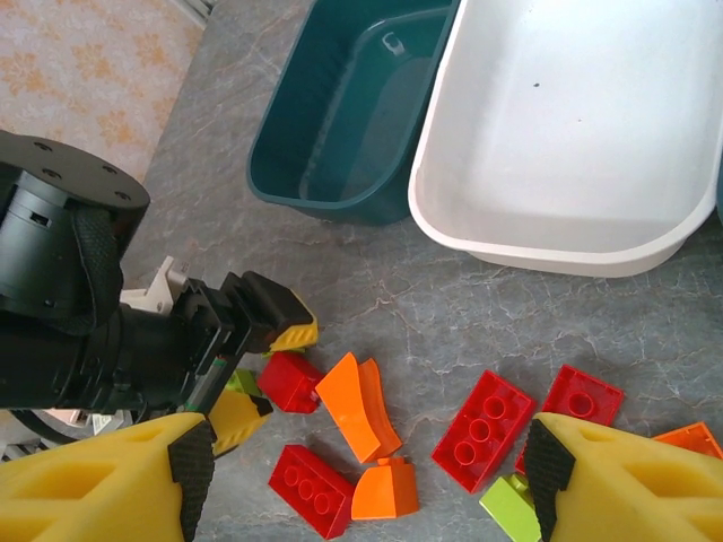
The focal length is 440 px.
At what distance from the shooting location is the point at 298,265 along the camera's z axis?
16.02 inches

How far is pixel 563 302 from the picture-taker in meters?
0.28

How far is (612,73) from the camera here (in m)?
0.30

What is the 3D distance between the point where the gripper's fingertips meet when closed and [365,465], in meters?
0.24

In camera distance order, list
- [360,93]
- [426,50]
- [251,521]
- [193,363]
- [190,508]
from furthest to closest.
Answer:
[360,93] → [426,50] → [251,521] → [193,363] → [190,508]

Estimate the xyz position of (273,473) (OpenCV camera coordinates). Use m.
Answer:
(-0.067, 0.151, 0.321)

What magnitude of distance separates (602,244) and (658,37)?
15.0cm

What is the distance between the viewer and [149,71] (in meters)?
0.69

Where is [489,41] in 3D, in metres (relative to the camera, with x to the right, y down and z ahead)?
(0.095, -0.173, 0.336)

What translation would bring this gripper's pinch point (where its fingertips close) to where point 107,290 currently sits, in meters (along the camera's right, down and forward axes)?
(-0.118, -0.025, 0.106)

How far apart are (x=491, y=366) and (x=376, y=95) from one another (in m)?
0.28

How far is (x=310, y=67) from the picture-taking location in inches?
16.59

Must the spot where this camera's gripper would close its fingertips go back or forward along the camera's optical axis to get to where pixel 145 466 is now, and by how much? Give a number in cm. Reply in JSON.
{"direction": "back", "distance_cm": 2.6}

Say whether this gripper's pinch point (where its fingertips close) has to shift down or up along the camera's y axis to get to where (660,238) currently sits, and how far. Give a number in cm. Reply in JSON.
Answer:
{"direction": "up", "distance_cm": 4.8}

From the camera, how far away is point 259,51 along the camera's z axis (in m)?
0.57

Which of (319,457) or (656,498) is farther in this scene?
(319,457)

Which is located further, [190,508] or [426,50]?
[426,50]

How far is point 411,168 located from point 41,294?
0.744 ft

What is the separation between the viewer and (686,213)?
0.809 ft

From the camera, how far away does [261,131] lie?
0.39 metres

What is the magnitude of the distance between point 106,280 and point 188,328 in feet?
0.24

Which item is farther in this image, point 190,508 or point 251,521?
point 251,521

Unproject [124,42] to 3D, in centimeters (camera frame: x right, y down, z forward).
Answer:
(-36.4, -33.9, 65.9)

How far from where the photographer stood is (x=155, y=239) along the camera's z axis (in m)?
0.56

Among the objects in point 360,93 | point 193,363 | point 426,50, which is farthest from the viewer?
point 360,93

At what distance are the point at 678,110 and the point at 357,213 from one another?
0.22m

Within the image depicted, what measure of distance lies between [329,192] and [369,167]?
4.5 centimetres
